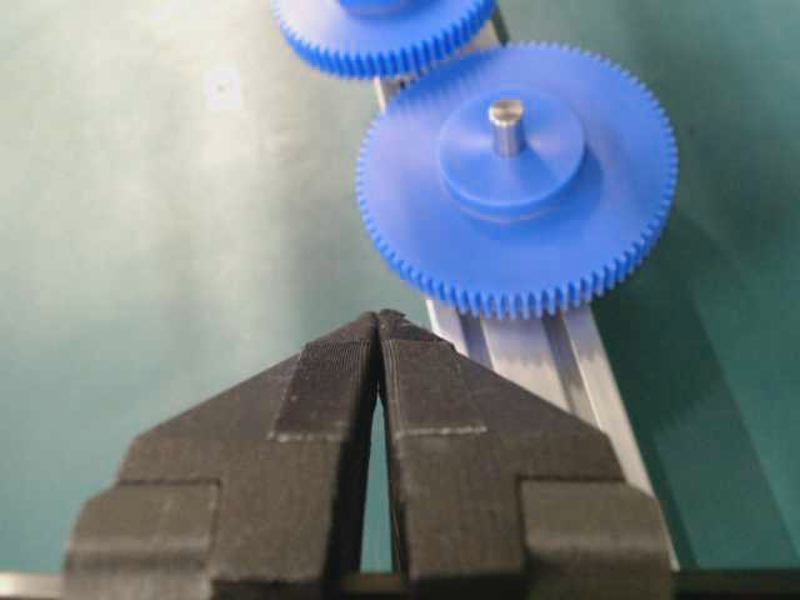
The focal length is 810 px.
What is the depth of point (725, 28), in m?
0.376
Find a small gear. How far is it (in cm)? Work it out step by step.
Position in the image: (518, 174)
Edge pixels: (367, 229), (671, 134)
Span in pixels = √((671 - 367)² + (229 - 134)²) = 318 px
Real span ≈ 11.7 cm
Distance from the camera = focal length × real span / span in pixels = 810 × 11.7 / 318 = 29.8 cm
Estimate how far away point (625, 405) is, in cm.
30.6
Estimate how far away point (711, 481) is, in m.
0.288
